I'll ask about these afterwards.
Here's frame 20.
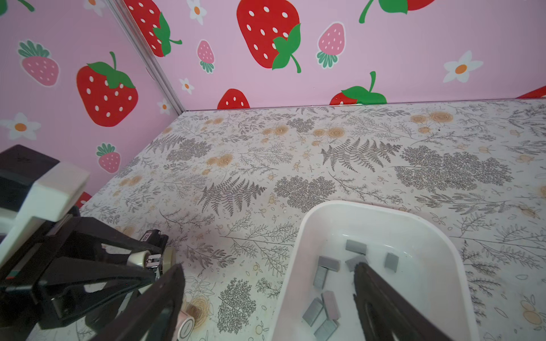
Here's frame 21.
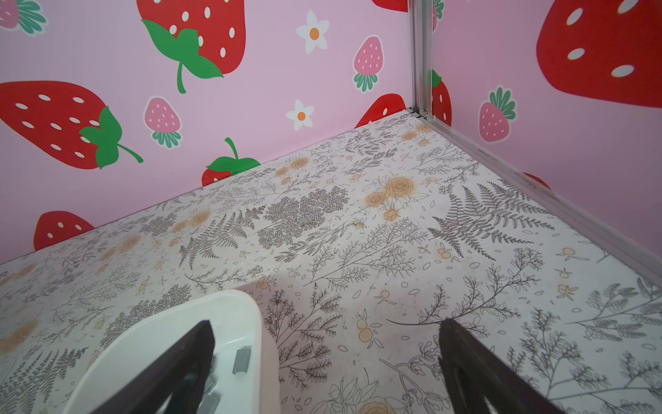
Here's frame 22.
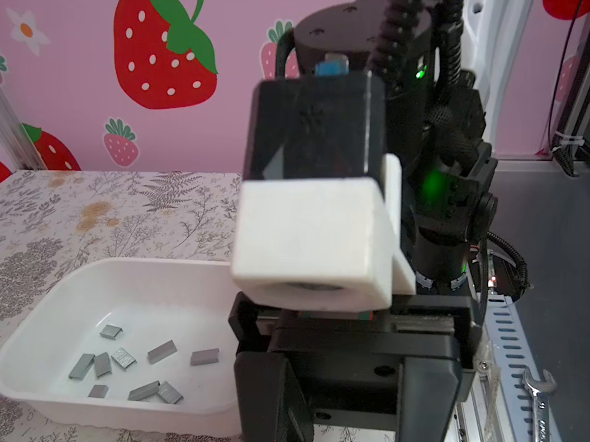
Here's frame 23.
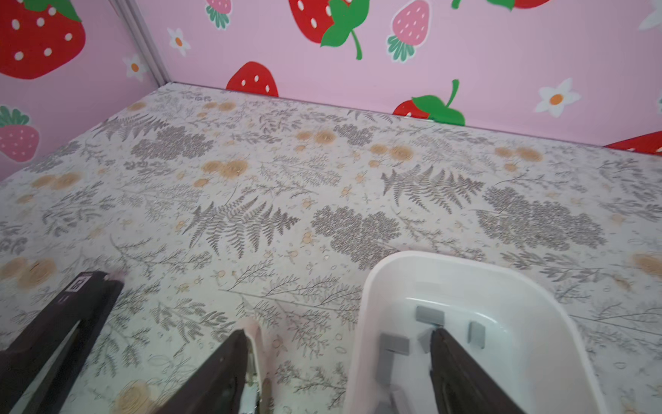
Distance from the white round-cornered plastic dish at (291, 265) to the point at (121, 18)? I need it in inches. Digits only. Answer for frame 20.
34.0

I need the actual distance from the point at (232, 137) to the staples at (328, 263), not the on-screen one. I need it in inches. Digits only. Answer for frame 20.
16.5

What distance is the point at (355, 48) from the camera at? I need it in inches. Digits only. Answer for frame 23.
19.7

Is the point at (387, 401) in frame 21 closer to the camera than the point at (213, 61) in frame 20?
yep

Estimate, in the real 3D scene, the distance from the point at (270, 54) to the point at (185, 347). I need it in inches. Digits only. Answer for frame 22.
18.0

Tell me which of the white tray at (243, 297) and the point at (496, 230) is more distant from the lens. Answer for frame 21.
point at (496, 230)

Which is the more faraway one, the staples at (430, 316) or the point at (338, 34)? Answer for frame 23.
point at (338, 34)

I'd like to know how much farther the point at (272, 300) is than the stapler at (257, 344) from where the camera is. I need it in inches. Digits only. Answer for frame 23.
3.3

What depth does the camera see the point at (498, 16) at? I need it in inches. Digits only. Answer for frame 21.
12.2

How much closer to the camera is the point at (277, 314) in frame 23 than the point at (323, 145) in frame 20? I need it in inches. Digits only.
6.7

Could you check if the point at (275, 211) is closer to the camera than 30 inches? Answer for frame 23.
yep

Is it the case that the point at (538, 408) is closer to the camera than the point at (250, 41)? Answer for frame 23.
yep

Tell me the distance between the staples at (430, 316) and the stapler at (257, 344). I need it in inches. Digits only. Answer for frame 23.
6.6

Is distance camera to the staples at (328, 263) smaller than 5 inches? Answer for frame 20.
nope

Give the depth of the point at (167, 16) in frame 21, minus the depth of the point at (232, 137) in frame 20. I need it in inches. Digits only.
-7.2

